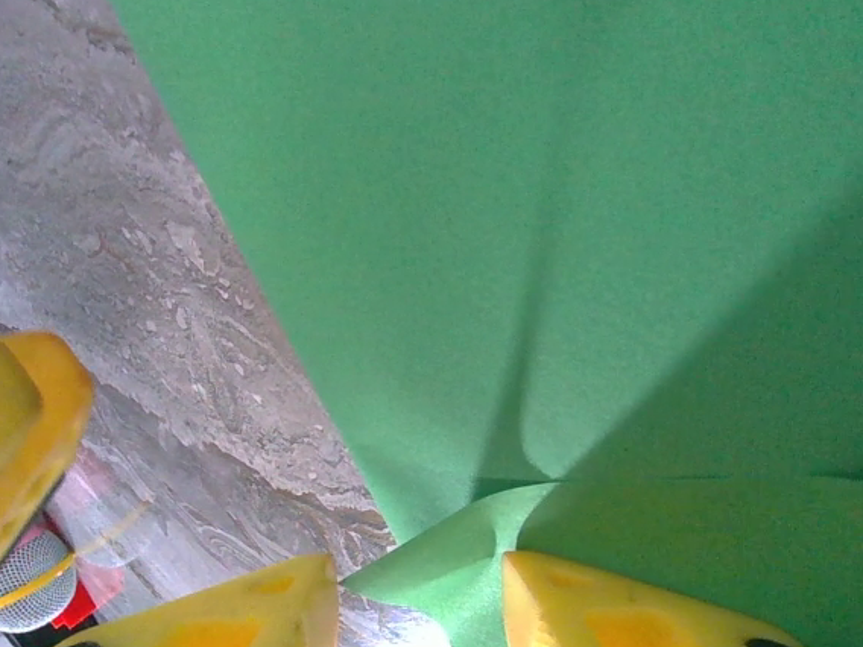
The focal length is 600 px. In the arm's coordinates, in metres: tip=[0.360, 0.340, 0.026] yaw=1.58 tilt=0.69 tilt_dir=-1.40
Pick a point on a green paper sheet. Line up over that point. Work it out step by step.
Green paper sheet: at (799, 555)
Spot straight below the gripper: (435, 567)
Gap right in the image ≈ 0.043 m
Gap up in the image ≈ 0.030 m
Image right, in the arm's axes = (cos(yaw), sin(yaw)) = (cos(1.58), sin(1.58)) = (-0.009, 1.000)
Image up, in the arm's axes = (-sin(yaw), cos(yaw)) = (-1.000, -0.009)
Move = gap right × image right + gap up × image up = 0.043 × (-0.009, 1.000) + 0.030 × (-1.000, -0.009) = (-0.030, 0.043) m
Goal = tip + move = (0.360, 0.340) + (-0.030, 0.043) = (0.330, 0.383) m
Length of the move = √((-0.030)² + 0.043²) = 0.052 m
Already lined up (within 0.02 m)? 0.052 ≥ 0.02, so no
